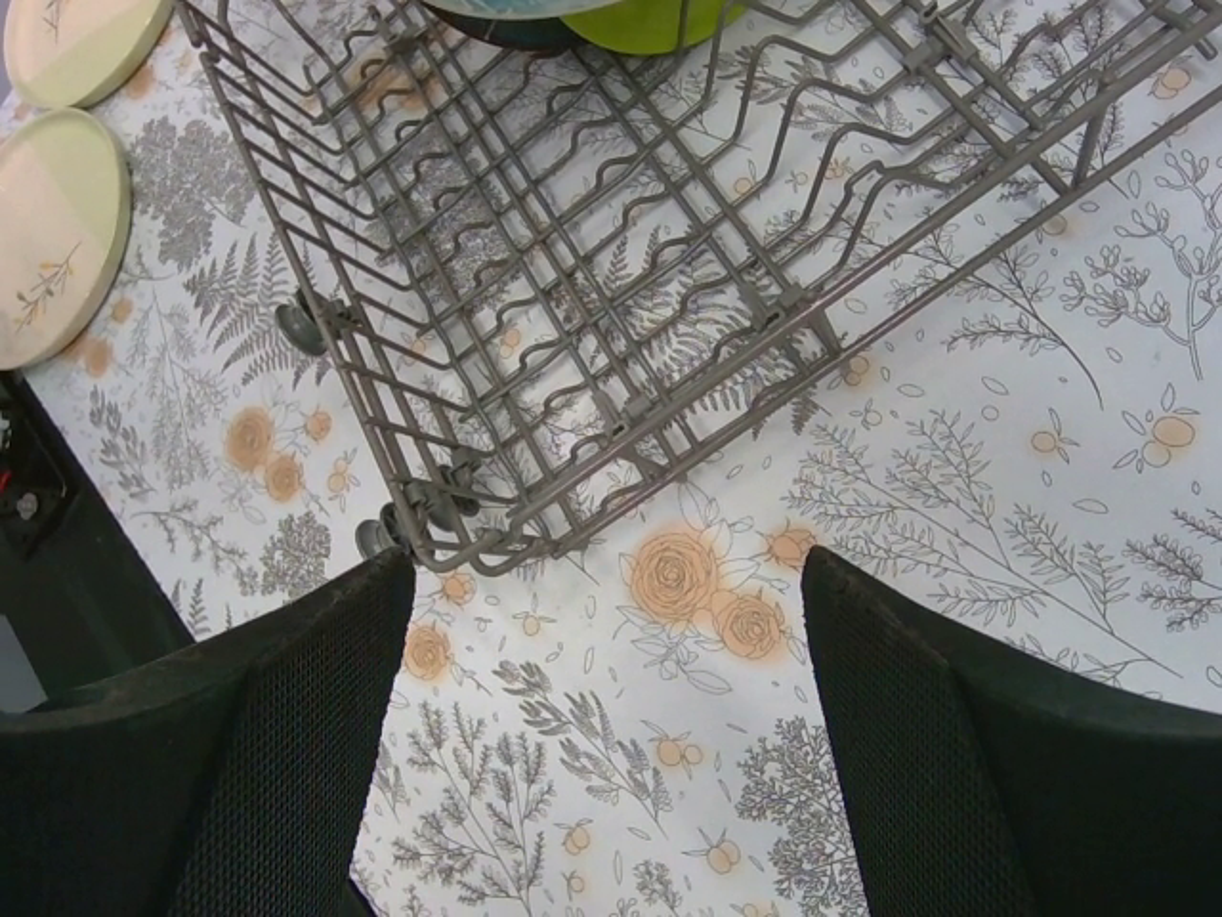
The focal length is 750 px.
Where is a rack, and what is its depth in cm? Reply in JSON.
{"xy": [566, 291], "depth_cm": 38.7}
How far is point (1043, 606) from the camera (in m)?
0.284
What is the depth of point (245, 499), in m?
0.459
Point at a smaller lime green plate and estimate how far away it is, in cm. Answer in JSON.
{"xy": [631, 27], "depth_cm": 35.6}
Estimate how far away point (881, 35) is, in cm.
34.0
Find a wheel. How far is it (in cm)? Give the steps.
Pixel: (294, 319)
Endpoints: (286, 304), (314, 356)
Apparent size = sqrt((314 - 286)^2 + (356 - 304)^2) = 59 px
Real size: about 2.6 cm
Depth = focal length * real size / apparent size = 750 * 2.6 / 59 = 33.1 cm
